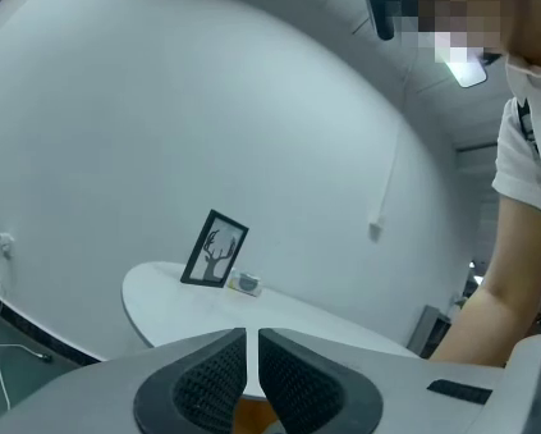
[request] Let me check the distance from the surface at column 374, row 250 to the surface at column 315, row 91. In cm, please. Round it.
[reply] 96 centimeters
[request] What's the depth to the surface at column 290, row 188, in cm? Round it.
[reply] 91 centimeters
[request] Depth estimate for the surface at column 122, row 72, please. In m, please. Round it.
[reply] 0.63 meters
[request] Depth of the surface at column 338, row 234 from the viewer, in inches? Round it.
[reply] 39 inches
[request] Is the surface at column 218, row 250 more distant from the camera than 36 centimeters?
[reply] yes
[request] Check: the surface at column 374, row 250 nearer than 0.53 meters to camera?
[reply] no
